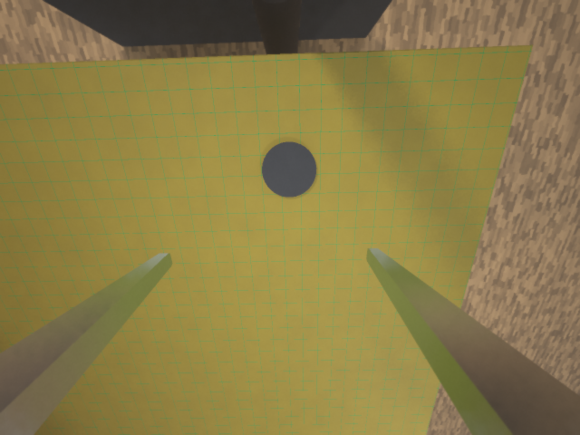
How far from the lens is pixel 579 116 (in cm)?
113.9

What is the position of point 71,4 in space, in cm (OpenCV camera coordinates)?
(-73.6, -71.8, 73.1)

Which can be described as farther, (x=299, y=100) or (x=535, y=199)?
(x=535, y=199)

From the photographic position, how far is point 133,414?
58.7 centimetres

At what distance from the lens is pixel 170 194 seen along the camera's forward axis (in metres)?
0.39

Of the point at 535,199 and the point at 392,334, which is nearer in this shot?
the point at 392,334

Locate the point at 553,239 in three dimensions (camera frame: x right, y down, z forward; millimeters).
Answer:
(1653, 139, 1365)

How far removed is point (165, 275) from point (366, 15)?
1142mm

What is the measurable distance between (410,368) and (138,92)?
0.80 m

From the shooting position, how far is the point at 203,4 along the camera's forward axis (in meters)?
0.75

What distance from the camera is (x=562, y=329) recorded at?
1.59m

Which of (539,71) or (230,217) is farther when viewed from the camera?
(539,71)

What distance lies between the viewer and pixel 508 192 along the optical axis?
127.0 centimetres

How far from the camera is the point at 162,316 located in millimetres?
480

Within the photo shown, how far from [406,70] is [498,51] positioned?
13.4 centimetres

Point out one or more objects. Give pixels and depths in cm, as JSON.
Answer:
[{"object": "coaster", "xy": [289, 169], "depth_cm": 37.3}]

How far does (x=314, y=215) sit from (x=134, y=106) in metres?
0.34

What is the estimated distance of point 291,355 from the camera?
0.52m
